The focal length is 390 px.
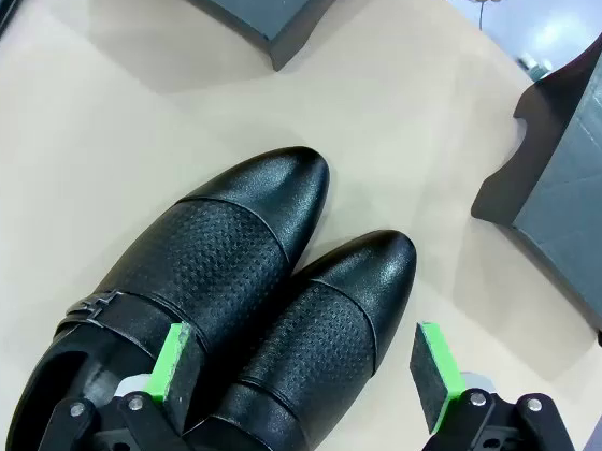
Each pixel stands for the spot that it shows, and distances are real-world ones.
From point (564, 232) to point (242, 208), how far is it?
226 millimetres

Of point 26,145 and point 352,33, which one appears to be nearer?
point 26,145

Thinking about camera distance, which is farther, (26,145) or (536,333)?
(536,333)

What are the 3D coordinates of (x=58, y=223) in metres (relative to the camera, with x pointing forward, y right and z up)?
(0.236, -0.169, 0.001)

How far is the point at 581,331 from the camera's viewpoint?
0.998 ft

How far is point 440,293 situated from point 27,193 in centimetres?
31.7

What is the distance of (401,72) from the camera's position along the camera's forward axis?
302 millimetres

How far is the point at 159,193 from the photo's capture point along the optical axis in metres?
0.25

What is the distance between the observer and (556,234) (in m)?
0.24

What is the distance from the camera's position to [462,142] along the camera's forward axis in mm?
303

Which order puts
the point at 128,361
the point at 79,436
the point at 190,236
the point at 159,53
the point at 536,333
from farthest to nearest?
the point at 536,333 > the point at 159,53 > the point at 190,236 > the point at 128,361 > the point at 79,436

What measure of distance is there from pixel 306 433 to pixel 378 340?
75mm

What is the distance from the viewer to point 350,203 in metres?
0.28

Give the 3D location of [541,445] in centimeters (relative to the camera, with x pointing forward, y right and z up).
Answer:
(7.3, 6.1, -5.5)

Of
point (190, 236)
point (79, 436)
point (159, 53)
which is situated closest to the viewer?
point (79, 436)

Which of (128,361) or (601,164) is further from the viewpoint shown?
(601,164)

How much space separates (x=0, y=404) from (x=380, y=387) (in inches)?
11.33

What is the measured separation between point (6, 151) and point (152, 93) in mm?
125

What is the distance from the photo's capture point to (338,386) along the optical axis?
206 mm

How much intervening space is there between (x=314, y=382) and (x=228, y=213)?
0.10 meters

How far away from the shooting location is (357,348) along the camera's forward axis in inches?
8.52

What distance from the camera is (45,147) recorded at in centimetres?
24.0

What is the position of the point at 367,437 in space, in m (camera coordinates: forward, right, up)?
(0.254, 0.049, -0.156)
